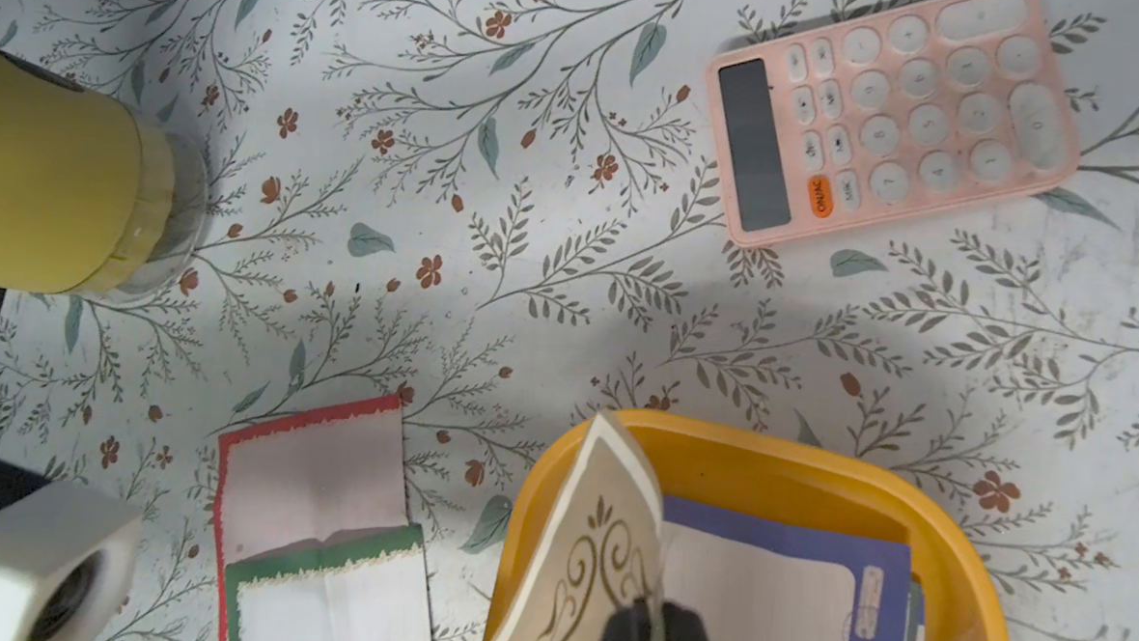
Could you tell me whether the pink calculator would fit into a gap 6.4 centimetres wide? No
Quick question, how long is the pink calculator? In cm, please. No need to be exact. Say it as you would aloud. Fourteen centimetres
